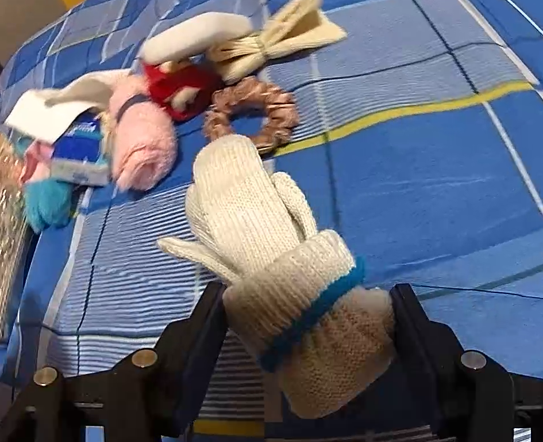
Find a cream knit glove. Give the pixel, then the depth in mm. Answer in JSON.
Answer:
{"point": [265, 229], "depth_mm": 118}
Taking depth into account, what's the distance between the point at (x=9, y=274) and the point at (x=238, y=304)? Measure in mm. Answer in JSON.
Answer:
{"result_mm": 243}
